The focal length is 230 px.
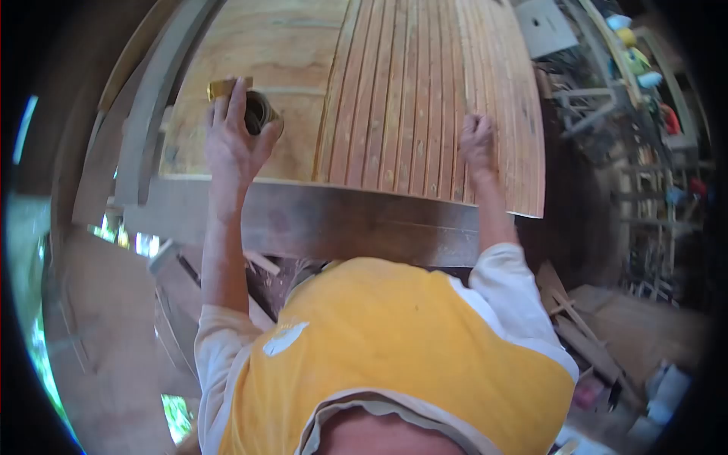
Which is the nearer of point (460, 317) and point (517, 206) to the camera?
point (460, 317)

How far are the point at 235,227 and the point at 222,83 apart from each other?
0.203 meters

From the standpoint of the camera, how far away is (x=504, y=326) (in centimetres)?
19.7

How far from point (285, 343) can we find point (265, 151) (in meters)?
0.248

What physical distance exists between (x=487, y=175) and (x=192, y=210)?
2.304ft

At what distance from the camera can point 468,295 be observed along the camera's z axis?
0.247 metres

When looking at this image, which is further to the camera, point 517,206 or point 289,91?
point 517,206

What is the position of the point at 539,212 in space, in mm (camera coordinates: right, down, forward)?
(484, -44, 515)

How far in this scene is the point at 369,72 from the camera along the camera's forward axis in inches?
16.84

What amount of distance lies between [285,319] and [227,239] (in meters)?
0.138

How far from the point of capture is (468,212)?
57.4cm

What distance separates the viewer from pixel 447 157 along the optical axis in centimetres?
46.5

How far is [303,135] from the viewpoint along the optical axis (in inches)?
16.63

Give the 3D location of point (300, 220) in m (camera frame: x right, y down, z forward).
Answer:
(-0.146, -0.017, 0.506)

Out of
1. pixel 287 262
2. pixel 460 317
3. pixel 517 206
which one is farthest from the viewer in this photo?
pixel 287 262

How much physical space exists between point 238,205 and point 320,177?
181 mm

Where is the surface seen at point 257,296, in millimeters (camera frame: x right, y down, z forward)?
(-629, 399, 1215)

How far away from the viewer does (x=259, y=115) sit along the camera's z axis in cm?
29.5

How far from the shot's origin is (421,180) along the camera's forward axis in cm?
46.2

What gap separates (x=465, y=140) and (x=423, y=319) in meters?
0.366

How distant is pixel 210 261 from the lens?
0.286 meters

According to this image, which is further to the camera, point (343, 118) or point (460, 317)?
point (343, 118)

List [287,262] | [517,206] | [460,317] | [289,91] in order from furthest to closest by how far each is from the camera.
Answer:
[287,262], [517,206], [289,91], [460,317]
